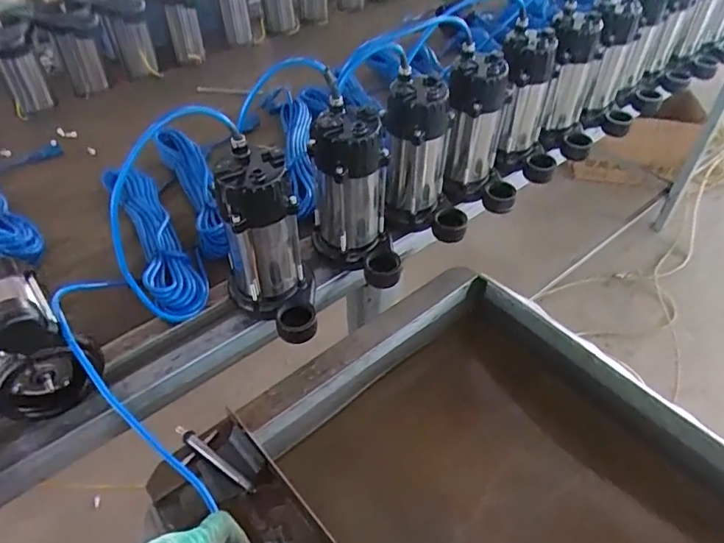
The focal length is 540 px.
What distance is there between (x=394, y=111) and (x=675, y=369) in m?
1.397

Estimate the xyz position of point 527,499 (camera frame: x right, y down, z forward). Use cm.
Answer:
(22.1, 30.5, 72.3)

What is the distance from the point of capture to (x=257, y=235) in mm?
677

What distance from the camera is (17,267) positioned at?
773mm

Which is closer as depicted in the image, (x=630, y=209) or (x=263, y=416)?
(x=263, y=416)

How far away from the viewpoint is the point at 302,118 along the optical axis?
1.106 metres

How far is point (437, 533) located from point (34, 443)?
509mm

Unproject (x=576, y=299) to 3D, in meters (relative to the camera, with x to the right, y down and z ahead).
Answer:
(0.764, 0.098, 1.923)

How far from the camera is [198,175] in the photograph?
1.084 meters

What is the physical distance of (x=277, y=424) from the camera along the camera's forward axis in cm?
68.6

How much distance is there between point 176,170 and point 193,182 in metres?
0.041

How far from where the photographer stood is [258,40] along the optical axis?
1.422 metres

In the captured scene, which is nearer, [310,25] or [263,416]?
[263,416]

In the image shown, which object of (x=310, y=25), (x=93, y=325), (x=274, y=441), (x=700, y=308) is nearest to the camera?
(x=274, y=441)

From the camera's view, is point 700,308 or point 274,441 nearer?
point 274,441

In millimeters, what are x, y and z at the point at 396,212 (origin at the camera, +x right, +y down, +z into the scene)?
(58, -100, 914)

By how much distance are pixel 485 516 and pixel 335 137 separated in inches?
21.16

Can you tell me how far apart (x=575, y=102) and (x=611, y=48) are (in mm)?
117

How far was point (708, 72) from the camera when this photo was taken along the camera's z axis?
131.0 cm

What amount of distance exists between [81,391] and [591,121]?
1.076m

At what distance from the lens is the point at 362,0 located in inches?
65.66

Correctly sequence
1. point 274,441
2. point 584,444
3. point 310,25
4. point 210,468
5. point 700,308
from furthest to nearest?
point 700,308 > point 310,25 > point 584,444 > point 274,441 > point 210,468

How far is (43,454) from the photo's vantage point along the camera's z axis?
2.154ft
